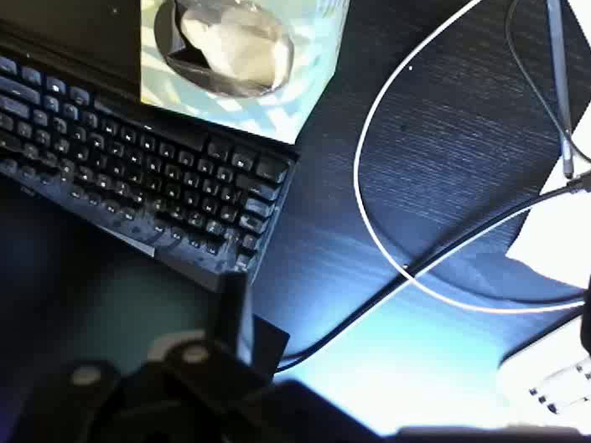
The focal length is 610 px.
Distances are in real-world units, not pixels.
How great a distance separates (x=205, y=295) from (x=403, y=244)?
19.6cm

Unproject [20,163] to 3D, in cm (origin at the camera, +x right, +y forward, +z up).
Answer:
(-26.8, 60.6, 5.6)

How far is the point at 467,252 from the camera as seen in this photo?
0.581 m

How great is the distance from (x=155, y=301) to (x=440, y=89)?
301 millimetres

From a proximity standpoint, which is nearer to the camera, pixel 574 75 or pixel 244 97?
pixel 244 97

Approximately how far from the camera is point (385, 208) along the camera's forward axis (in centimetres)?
57.8

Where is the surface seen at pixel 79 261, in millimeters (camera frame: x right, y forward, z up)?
(-186, 531, -35)

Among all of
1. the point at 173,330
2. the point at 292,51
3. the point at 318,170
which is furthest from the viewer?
the point at 318,170

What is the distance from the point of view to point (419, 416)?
0.730 meters

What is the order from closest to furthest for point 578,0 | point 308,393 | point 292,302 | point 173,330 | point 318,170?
point 308,393, point 578,0, point 173,330, point 318,170, point 292,302

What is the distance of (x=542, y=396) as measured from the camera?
0.620m

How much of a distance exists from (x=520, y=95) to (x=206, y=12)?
25.6 centimetres

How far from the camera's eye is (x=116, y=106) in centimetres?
55.5

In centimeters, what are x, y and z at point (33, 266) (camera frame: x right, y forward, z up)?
(-21.4, 50.7, -3.7)

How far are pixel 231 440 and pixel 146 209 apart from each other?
1.724 ft

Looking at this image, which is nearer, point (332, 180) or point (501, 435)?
point (501, 435)

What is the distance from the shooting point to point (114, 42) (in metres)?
0.553

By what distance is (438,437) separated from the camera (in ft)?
0.318

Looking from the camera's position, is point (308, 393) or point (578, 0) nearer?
point (308, 393)

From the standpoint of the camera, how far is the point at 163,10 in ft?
1.269

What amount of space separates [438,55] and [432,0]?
0.140ft

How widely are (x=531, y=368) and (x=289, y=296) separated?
10.30 inches

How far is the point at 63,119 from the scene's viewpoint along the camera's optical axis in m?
0.573
